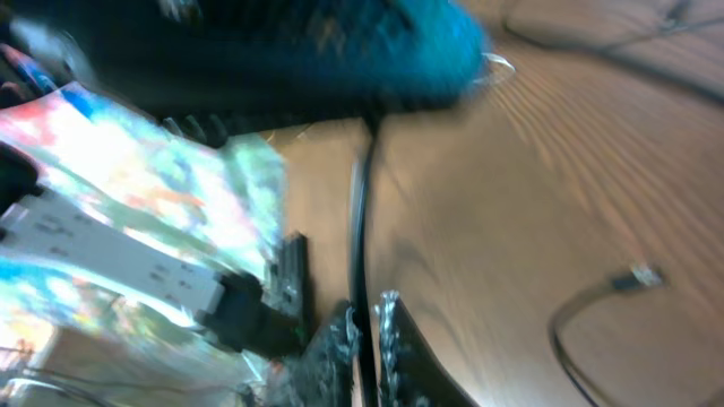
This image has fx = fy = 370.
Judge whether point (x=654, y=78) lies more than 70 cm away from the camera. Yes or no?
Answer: no
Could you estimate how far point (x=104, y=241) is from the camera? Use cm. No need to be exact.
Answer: Around 36 cm.
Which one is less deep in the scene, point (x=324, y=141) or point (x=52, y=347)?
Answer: The nearer one is point (x=324, y=141).
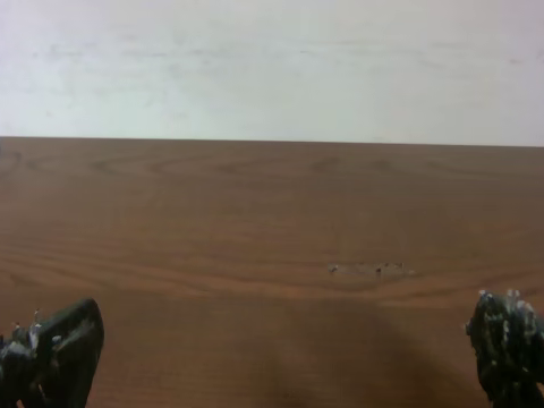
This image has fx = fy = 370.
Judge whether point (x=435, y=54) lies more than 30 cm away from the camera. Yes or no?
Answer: yes
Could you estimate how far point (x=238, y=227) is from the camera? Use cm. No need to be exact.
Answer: Around 42 cm.
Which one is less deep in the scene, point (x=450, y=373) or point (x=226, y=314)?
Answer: The nearer one is point (x=450, y=373).
